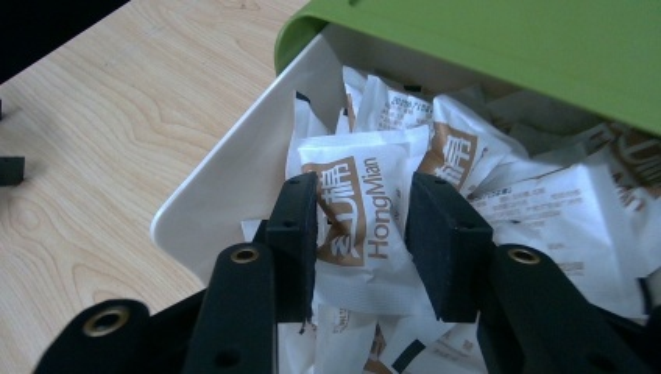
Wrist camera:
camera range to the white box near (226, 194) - 4.9 inches
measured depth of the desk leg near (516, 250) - Not in this picture
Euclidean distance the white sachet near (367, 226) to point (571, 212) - 2.7 inches
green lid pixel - (499, 47)
